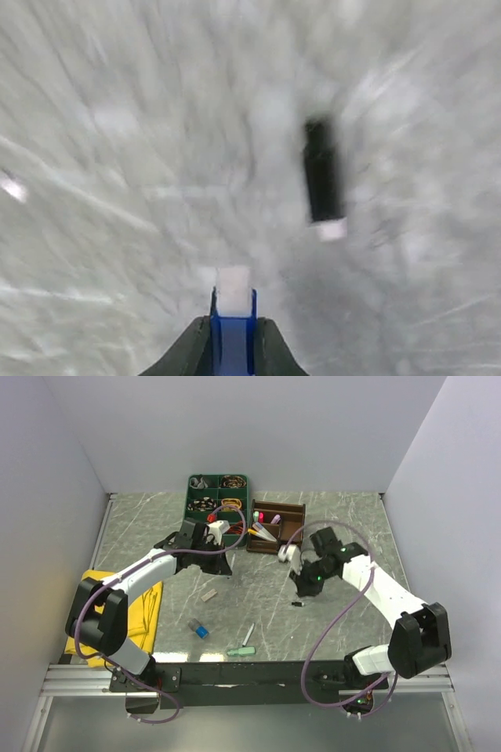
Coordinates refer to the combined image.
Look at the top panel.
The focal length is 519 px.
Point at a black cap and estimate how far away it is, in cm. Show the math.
Position in the image: (321, 176)
Endpoints: (318, 119), (327, 219)
Apparent size = sqrt((327 - 318)**2 + (219 - 119)**2) = 100 px
Physical size ~ 3.5 cm
Depth = focal length * physical size / apparent size = 519 * 3.5 / 100 = 18.2 cm
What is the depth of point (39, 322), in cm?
22.4
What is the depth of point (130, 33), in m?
0.162
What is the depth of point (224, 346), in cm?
13.5
